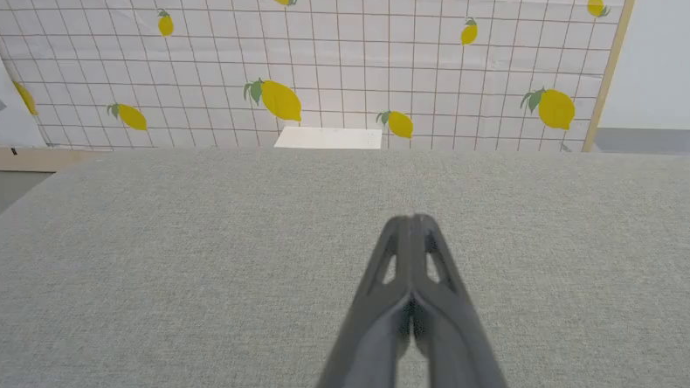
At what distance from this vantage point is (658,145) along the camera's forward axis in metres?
1.085

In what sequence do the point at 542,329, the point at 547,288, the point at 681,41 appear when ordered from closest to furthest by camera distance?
the point at 542,329 → the point at 547,288 → the point at 681,41

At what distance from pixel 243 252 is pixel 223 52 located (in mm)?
706

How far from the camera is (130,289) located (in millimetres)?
288

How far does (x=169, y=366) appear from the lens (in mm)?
235

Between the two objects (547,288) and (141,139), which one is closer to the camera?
(547,288)

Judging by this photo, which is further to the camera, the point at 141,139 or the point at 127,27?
the point at 141,139

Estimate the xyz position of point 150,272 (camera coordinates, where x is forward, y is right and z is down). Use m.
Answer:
(0.300, -0.130, 0.053)

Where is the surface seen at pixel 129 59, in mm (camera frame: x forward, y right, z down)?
(942, -449, -282)

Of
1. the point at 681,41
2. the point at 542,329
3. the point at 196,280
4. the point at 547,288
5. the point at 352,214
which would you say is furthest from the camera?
the point at 681,41

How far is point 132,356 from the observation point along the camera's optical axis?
0.243 metres

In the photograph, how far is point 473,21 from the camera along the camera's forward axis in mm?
803

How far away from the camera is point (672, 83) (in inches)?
38.85

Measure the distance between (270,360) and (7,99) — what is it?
1.127 meters

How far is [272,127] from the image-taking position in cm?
99.2

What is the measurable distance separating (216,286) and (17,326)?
11.8 cm

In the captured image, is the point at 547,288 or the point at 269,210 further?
the point at 269,210

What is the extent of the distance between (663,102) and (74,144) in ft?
4.862

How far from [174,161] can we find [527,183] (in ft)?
1.115

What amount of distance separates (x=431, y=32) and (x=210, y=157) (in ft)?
1.846

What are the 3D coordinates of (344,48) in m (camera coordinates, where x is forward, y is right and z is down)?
(0.867, 0.000, -0.294)

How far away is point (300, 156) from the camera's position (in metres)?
0.435

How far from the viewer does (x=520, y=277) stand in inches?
10.40
